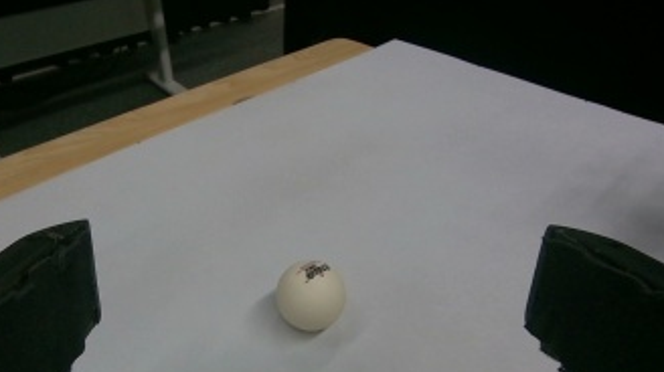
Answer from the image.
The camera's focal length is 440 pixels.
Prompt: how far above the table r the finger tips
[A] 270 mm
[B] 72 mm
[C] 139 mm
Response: [C] 139 mm

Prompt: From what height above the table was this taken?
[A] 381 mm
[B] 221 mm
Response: [B] 221 mm

